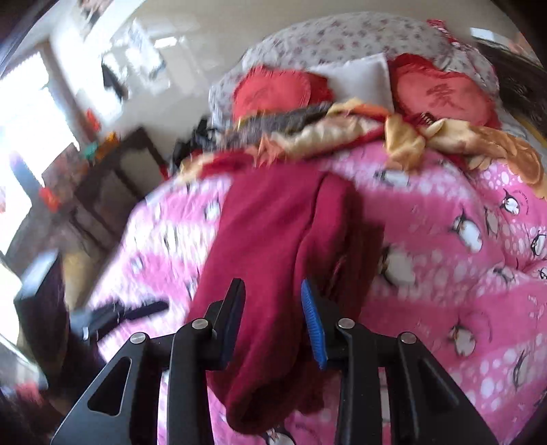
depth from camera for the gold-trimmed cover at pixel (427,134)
approx. 27.4 centimetres
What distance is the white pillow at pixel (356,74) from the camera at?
approx. 49.7 centimetres
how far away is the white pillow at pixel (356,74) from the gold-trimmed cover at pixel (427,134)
approx. 39.3 centimetres
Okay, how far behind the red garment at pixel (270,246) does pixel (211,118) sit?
approx. 71.4 centimetres
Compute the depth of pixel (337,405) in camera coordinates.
approx. 14.1 centimetres
